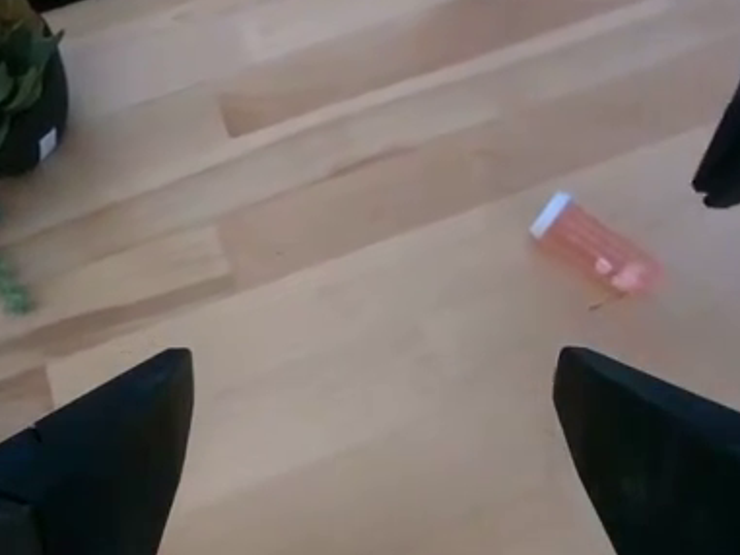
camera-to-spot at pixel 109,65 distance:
385 millimetres
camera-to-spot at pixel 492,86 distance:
384 millimetres
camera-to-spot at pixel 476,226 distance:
348 millimetres
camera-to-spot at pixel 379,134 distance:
369 millimetres
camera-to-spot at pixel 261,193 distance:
353 millimetres
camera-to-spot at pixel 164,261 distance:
336 millimetres
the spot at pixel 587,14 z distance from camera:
405 millimetres
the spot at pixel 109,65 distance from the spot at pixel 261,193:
140 millimetres
